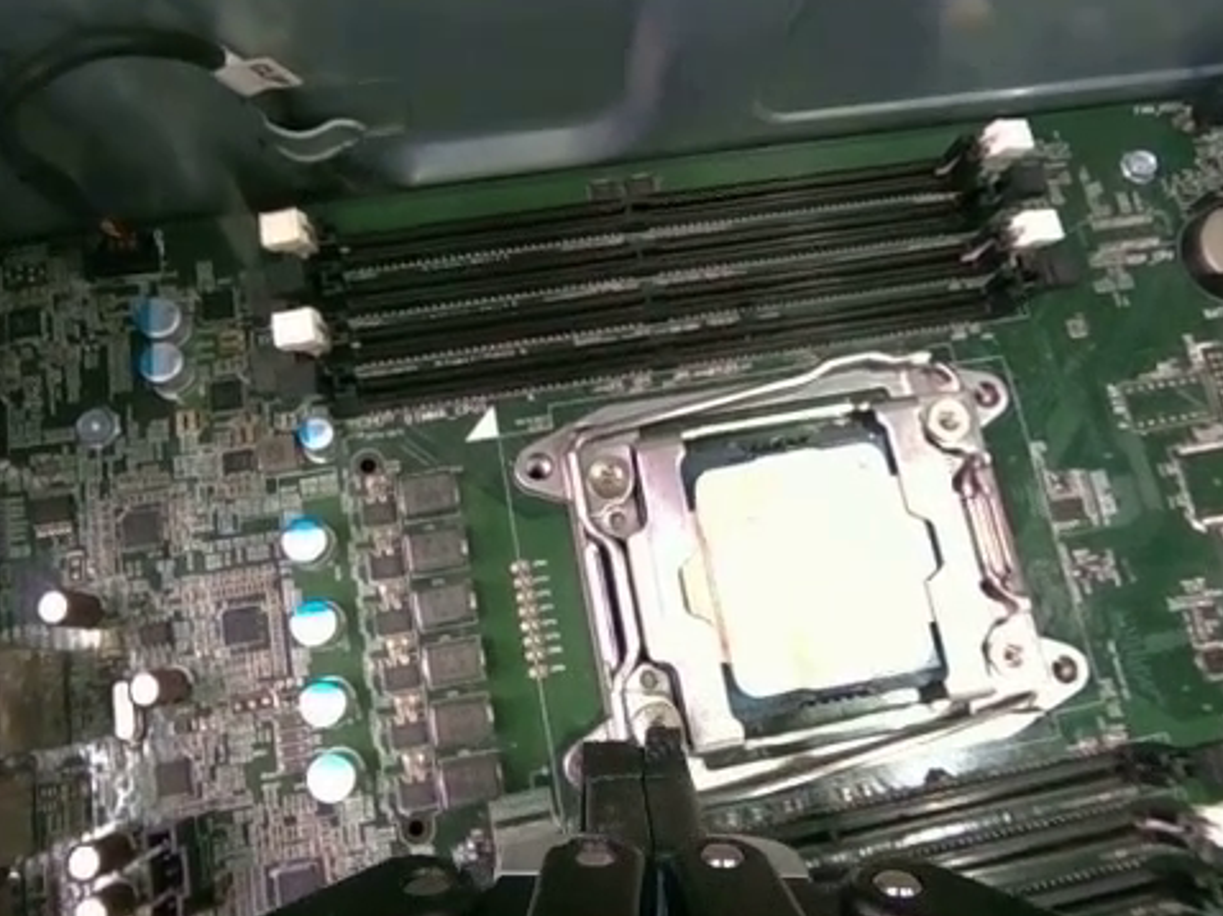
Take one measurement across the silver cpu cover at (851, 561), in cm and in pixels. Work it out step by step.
Actual size ≈ 8.3 cm
Edge pixels: (592, 615), (1008, 529)
Size in the image = √((1008 - 592)² + (615 - 529)²) = 425 px
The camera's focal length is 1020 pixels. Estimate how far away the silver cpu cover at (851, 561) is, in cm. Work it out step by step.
Distance = focal length × actual size / size in the image = 1020 × 8.3 / 425 = 19.9 cm
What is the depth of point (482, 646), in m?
0.183
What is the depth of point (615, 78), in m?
0.194
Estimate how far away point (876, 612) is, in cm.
18.8
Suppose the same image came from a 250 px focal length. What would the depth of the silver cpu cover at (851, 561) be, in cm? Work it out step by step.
Distance = focal length × actual size / size in the image = 250 × 8.3 / 425 = 4.9 cm
